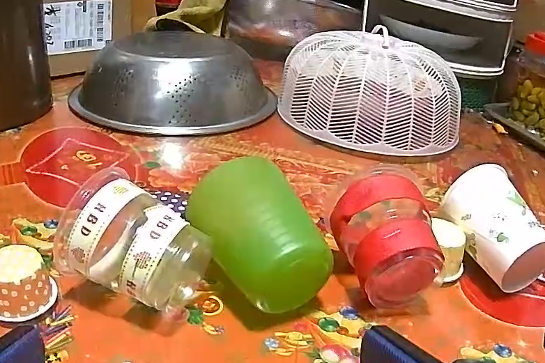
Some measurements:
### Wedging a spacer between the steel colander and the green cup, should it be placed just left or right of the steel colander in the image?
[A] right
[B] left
[A] right

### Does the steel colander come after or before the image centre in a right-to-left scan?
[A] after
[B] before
[A] after

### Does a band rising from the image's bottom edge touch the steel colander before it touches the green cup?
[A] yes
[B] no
[B] no

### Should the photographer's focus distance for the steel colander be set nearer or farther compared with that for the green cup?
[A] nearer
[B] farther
[B] farther

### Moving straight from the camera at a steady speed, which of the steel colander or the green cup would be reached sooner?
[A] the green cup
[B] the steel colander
[A] the green cup

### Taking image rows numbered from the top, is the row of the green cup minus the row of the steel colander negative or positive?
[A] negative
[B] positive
[B] positive

